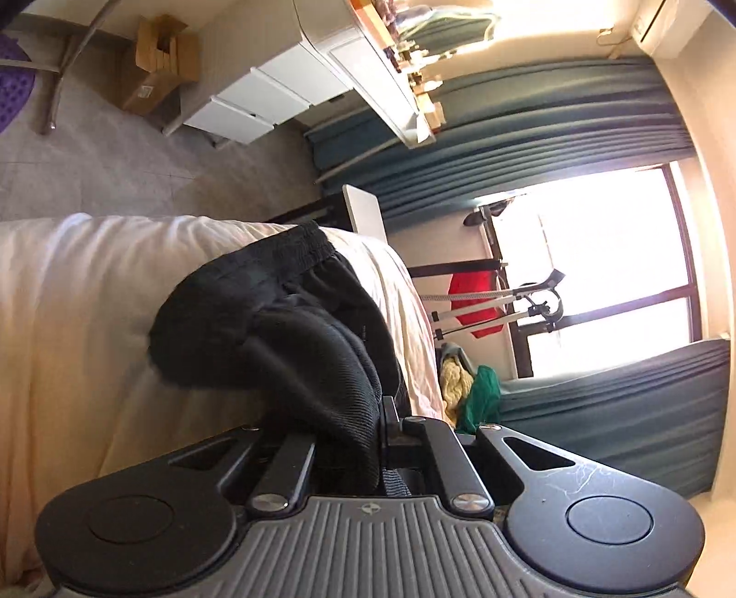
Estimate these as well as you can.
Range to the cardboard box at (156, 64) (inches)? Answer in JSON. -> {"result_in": 26.7}
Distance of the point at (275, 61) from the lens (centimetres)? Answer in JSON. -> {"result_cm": 79.1}
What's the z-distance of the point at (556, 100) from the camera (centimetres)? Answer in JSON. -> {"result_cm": 154.6}
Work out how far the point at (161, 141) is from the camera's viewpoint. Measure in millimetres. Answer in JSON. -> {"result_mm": 942}
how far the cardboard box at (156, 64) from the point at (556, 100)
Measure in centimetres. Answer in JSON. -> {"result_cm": 206.4}
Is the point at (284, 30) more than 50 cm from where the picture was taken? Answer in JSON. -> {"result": true}
